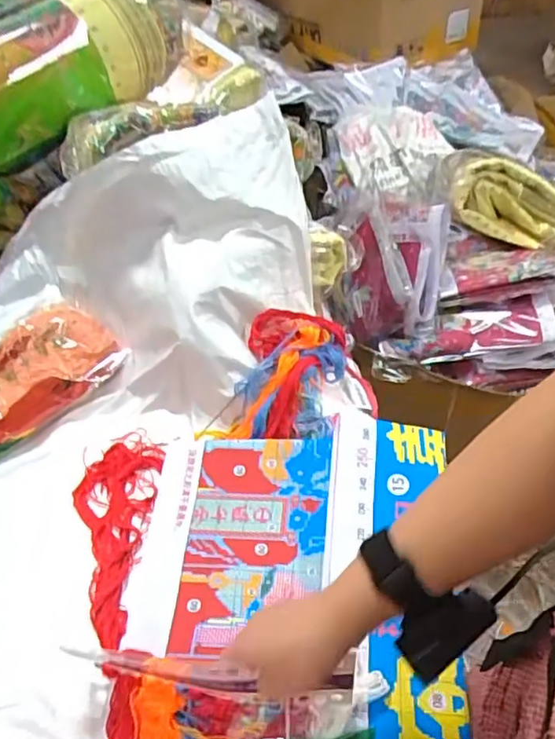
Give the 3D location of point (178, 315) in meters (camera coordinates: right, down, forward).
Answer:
(-0.110, -0.054, 0.714)

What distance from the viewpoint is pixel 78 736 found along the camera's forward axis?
46.8cm

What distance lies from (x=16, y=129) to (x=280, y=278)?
1.249 ft

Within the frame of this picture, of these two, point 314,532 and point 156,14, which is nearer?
point 314,532

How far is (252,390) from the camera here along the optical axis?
0.72 meters

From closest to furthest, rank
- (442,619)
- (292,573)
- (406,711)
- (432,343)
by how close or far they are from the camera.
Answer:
(442,619), (406,711), (292,573), (432,343)

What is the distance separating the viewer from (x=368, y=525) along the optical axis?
581 mm

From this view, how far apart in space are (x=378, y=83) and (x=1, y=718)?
70.76 inches

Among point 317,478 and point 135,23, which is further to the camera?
point 135,23

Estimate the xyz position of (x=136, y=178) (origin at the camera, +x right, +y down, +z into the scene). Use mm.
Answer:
(-151, -200, 723)

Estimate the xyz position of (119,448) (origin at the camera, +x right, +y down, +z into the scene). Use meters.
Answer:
(-0.180, 0.098, 0.698)

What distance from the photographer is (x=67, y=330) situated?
76.6 cm

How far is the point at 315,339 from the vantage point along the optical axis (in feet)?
2.44

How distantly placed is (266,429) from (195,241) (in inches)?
9.15

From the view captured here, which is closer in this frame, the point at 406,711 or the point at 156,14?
the point at 406,711

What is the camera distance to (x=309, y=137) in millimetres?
817

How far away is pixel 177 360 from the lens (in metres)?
0.73

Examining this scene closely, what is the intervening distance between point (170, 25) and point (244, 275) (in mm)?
383

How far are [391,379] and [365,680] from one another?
71.4 cm

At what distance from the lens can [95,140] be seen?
0.73m

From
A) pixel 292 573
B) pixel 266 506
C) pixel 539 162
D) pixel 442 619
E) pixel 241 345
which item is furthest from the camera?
pixel 539 162

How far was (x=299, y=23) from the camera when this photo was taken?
6.264 feet

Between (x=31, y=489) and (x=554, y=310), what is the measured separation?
94.4 cm
